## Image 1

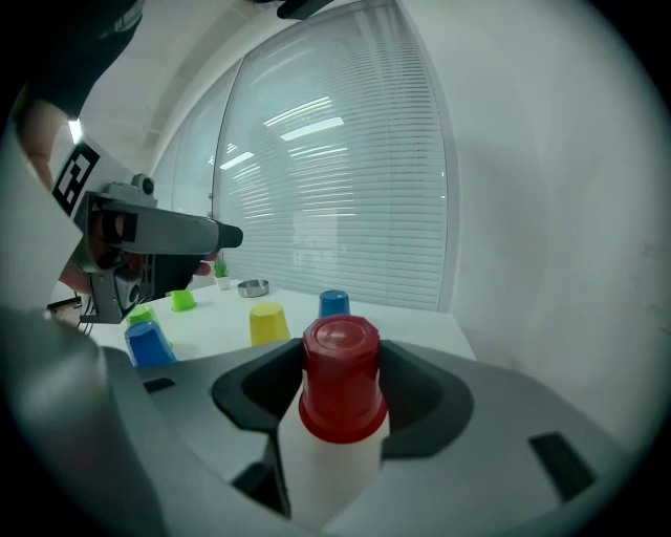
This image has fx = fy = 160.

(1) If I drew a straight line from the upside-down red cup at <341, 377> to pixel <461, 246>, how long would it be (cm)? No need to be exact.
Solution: 41
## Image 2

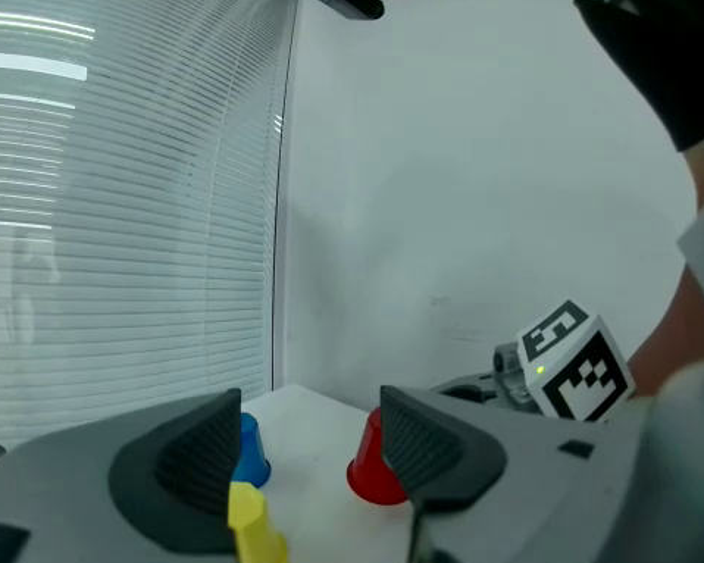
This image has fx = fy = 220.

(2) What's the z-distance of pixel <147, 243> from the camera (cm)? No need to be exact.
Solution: 28
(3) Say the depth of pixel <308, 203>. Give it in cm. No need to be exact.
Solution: 56
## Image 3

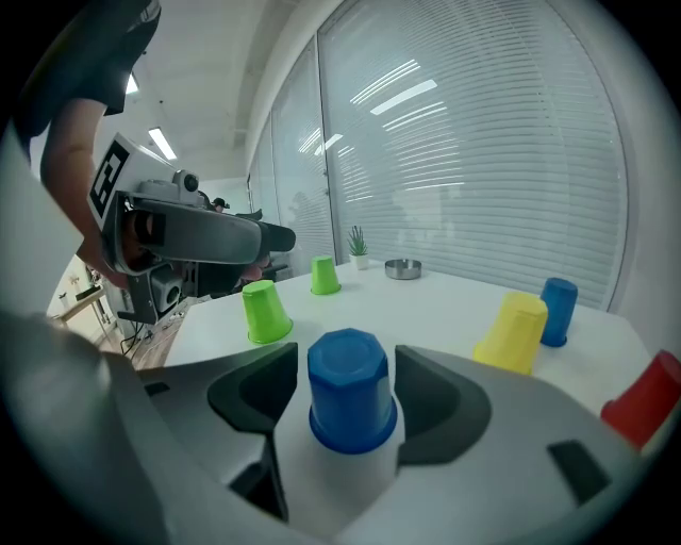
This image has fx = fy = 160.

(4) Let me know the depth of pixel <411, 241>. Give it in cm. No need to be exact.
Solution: 52
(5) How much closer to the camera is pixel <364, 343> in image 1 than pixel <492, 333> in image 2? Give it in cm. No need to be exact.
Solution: 33
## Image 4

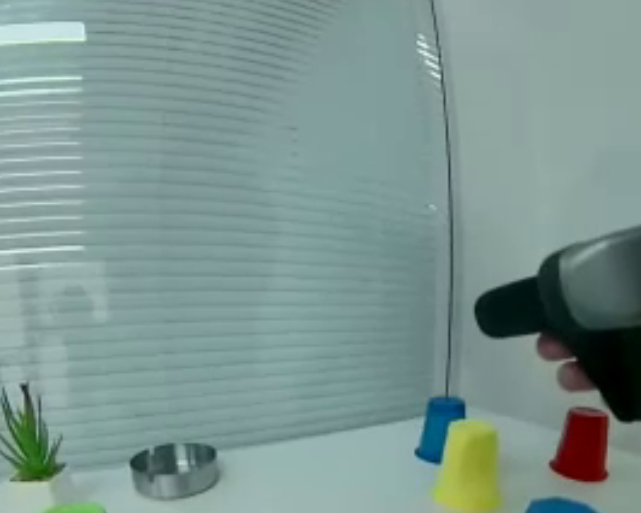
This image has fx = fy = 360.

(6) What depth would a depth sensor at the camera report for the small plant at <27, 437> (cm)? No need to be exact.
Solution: 25
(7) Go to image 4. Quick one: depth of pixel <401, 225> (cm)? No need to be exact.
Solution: 71
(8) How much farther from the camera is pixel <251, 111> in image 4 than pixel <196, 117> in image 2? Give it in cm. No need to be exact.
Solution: 26
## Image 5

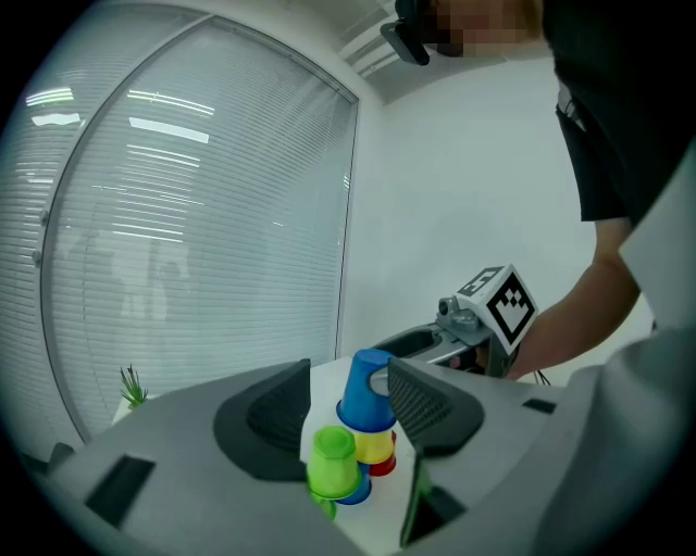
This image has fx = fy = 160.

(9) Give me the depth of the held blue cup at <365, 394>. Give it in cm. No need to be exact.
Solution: 14
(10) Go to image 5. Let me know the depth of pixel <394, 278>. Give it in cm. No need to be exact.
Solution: 82
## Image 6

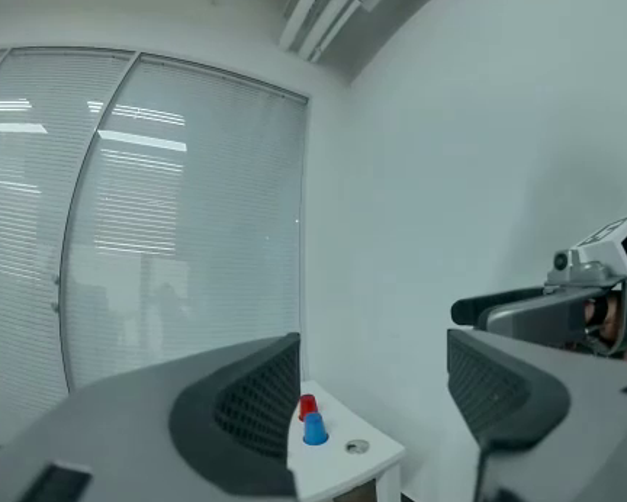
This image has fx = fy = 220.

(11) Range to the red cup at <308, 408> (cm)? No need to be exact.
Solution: 65
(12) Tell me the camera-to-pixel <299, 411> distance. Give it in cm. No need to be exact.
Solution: 67
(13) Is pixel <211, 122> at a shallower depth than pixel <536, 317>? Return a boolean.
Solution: False
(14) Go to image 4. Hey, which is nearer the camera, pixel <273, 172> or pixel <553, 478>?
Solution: pixel <553, 478>
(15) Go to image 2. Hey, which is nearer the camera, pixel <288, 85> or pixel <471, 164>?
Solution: pixel <471, 164>
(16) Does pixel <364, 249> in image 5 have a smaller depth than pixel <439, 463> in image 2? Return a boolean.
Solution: False
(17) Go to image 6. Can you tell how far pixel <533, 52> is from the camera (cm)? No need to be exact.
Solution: 29
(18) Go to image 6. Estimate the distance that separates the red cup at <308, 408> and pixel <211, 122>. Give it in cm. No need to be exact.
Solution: 128
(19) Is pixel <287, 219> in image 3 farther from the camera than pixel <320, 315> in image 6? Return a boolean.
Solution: True
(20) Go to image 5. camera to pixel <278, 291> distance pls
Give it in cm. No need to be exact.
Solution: 55
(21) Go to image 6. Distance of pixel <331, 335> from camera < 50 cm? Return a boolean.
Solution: False
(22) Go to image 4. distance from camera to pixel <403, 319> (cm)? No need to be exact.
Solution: 68
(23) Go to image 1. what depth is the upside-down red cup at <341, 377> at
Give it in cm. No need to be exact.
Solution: 7
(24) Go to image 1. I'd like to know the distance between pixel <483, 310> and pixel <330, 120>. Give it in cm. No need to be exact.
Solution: 73
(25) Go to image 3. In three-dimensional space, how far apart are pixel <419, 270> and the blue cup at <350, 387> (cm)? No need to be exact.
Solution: 38
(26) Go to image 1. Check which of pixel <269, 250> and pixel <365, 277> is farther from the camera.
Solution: pixel <269, 250>
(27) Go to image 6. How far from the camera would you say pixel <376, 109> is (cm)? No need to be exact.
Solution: 104
